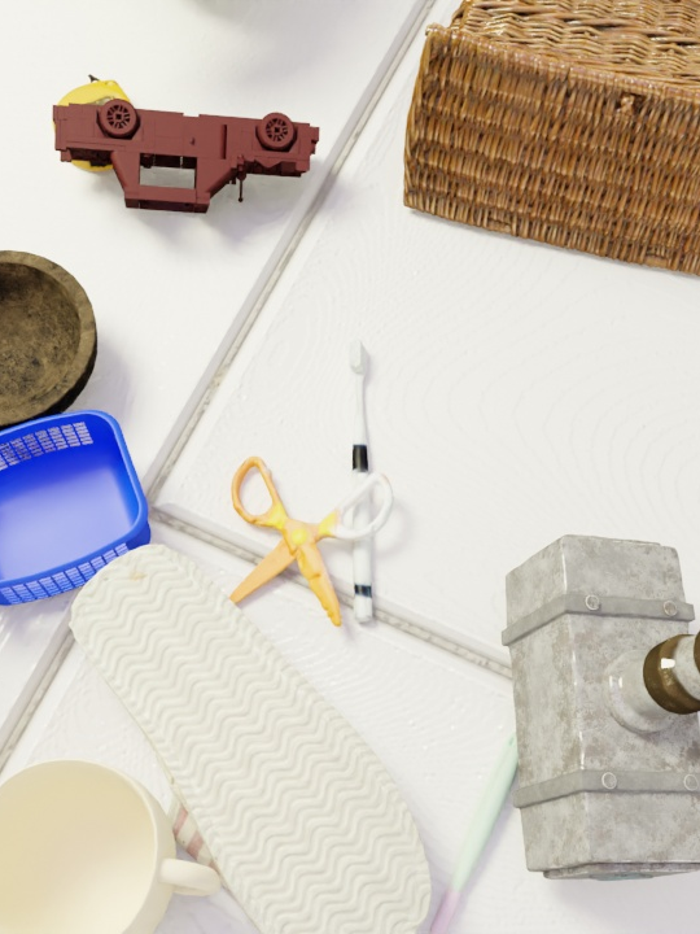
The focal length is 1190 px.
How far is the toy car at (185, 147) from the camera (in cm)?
78.9
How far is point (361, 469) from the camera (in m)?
0.73
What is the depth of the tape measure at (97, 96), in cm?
83.1
